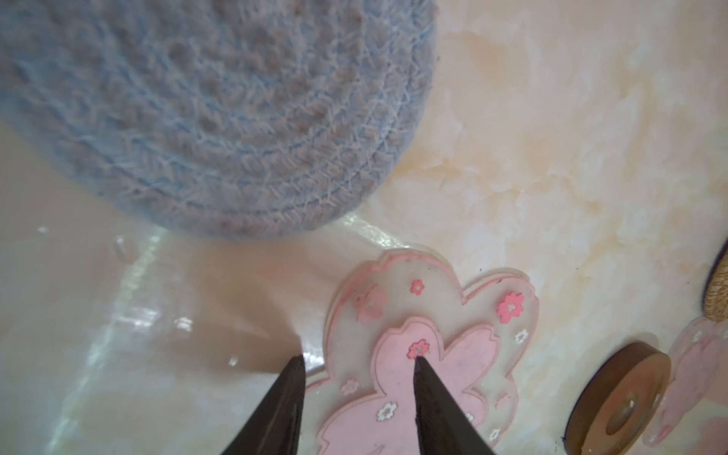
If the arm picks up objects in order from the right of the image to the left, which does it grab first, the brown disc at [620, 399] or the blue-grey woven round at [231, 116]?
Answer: the brown disc
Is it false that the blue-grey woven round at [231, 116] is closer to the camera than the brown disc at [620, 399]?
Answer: no
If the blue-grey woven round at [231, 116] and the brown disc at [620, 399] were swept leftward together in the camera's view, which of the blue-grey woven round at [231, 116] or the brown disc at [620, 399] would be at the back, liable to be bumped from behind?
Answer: the brown disc
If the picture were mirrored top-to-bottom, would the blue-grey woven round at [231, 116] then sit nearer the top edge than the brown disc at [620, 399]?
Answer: no
